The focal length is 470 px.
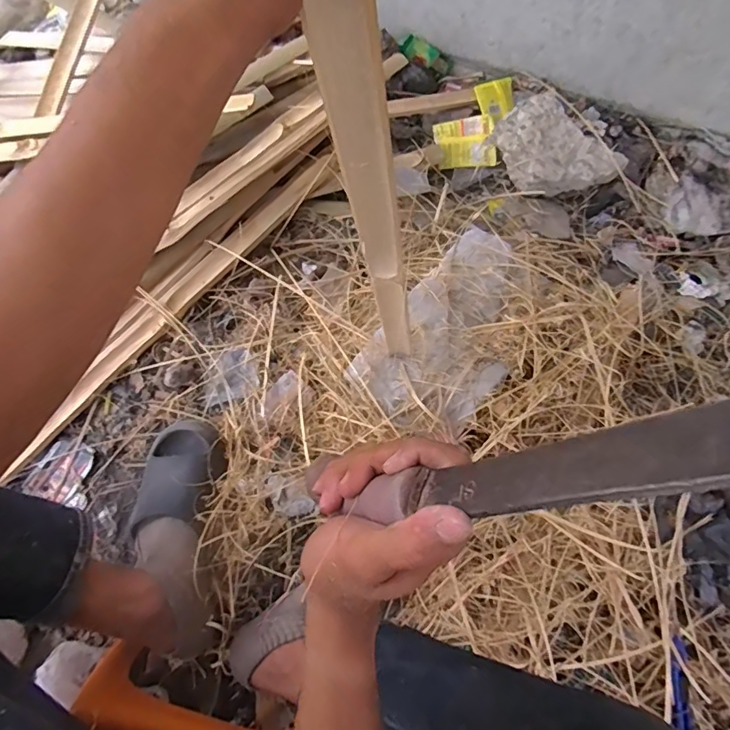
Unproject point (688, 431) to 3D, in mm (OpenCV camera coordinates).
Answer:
(110, 23, 161)

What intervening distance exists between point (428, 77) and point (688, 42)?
47.1 centimetres

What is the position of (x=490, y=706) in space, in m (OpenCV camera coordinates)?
(0.110, 0.299, 0.414)

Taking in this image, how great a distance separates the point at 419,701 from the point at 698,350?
739 millimetres

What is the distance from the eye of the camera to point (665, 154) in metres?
0.919

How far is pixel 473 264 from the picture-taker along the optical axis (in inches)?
30.02

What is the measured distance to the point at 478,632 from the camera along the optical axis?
1.989 ft

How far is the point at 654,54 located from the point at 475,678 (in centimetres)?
105.4

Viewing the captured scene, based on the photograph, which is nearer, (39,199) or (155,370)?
(39,199)

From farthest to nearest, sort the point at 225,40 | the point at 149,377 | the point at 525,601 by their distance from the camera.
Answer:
the point at 149,377 > the point at 525,601 > the point at 225,40

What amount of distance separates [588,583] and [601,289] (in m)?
0.458

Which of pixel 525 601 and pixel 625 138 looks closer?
pixel 525 601

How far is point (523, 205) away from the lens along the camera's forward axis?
0.916m

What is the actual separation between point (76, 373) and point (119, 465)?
0.521 meters

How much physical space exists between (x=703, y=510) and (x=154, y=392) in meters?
0.796

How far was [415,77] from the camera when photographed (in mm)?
1002

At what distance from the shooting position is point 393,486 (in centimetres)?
25.2

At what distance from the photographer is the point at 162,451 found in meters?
0.708

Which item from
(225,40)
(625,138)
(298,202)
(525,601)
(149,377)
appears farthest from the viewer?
(625,138)

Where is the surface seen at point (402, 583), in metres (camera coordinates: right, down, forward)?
(0.020, 0.114, 0.246)

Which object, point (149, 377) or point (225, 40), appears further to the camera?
point (149, 377)

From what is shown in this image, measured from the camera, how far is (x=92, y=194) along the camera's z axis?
0.219 meters

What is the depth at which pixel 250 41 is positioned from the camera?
221 mm
